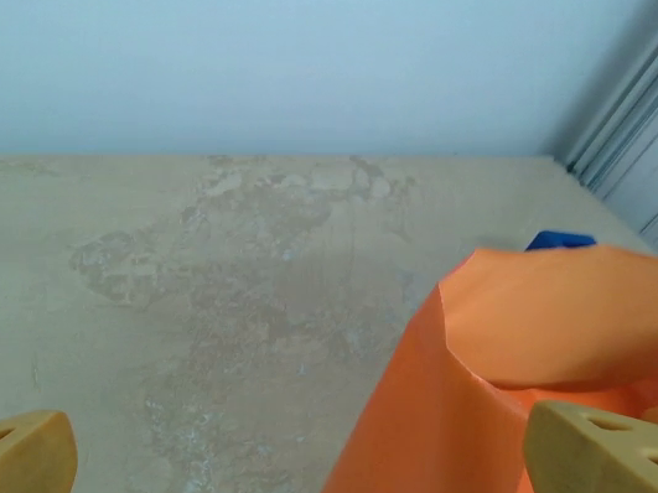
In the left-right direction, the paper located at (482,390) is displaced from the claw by 4cm to the right.
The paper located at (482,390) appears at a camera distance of 11cm.
